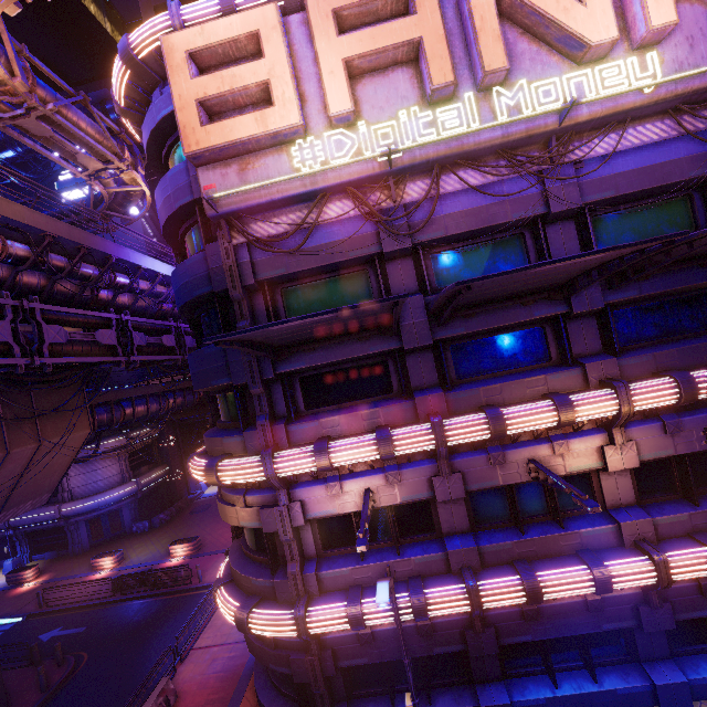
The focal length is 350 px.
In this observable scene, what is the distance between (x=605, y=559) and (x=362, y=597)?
6.99 metres

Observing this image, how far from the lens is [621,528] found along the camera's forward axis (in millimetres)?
10211

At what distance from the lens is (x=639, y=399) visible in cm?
948

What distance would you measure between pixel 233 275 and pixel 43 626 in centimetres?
2603

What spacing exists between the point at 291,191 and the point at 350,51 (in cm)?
378

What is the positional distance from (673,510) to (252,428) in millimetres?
12784

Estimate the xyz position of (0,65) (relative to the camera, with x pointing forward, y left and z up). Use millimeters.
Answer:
(11789, 11771, 9597)

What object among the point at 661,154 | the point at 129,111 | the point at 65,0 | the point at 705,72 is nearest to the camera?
the point at 705,72

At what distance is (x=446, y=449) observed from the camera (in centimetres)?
993

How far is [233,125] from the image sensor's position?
9.48 metres

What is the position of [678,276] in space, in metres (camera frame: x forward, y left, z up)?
(10.18, -9.37, 2.21)

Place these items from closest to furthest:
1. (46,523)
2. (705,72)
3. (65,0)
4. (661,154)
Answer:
(705,72), (661,154), (46,523), (65,0)

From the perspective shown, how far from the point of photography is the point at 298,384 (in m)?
11.7

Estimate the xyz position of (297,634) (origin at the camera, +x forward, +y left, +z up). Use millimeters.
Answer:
(10227, 1614, -8133)

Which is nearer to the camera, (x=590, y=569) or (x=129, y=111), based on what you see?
(x=590, y=569)

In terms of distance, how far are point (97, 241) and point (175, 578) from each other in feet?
66.3

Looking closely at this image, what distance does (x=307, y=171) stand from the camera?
30.9ft

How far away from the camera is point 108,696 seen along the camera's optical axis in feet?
49.3

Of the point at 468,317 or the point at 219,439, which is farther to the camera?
the point at 219,439

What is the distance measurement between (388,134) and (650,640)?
1677cm

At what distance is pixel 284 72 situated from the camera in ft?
30.7

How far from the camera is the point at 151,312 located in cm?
2155

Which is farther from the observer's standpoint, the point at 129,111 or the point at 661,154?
the point at 129,111
